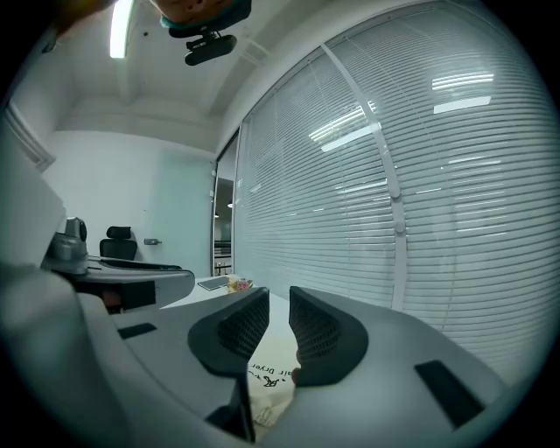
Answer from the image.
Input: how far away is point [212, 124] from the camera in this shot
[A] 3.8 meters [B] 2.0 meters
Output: B
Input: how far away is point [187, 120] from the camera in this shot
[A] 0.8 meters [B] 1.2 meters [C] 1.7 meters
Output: C
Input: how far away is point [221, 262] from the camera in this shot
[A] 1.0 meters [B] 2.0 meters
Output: B
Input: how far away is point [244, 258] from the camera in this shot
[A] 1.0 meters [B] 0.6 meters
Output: A
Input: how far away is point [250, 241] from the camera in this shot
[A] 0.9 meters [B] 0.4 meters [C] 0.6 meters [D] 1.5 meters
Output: A
